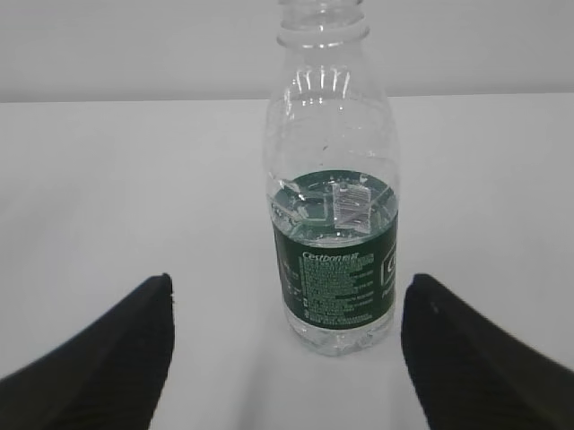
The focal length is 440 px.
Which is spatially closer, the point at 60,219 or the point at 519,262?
the point at 519,262

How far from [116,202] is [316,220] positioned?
0.238 metres

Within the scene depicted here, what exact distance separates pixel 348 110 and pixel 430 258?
22.6cm

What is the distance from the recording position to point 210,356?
238 millimetres

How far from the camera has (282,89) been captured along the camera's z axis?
50.1 centimetres

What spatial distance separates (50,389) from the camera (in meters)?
0.069

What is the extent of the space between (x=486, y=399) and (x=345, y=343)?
15.3cm

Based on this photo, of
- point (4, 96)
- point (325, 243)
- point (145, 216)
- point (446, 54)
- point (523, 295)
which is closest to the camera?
point (325, 243)

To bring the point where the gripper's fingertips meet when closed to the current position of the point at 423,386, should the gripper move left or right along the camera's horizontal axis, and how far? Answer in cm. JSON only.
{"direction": "right", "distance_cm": 3.3}

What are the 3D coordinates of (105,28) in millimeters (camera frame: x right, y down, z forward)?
(-206, -191, 497)

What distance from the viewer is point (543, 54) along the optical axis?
44.5 cm

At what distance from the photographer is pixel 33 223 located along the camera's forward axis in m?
0.352

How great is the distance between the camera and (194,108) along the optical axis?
498 millimetres

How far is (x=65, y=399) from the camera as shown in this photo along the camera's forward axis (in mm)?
66

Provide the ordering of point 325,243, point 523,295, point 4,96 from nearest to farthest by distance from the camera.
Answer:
point 325,243, point 523,295, point 4,96

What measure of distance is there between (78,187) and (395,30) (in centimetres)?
34.1

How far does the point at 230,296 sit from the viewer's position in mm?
271

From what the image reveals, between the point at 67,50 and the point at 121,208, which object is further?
the point at 67,50

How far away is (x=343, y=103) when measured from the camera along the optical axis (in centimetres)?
47.7

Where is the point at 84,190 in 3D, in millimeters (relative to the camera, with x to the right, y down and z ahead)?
(-177, -7, 383)

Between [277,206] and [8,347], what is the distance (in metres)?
0.191

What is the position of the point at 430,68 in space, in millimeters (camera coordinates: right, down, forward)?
(151, -138, 471)

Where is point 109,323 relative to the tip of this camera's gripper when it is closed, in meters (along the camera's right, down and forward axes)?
(-0.035, 0.000, -0.031)

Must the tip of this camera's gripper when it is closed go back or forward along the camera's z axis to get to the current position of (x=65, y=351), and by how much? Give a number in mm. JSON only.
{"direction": "back", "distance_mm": 40}

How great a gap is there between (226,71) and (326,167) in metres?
0.369

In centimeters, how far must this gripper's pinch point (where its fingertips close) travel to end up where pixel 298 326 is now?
11.3
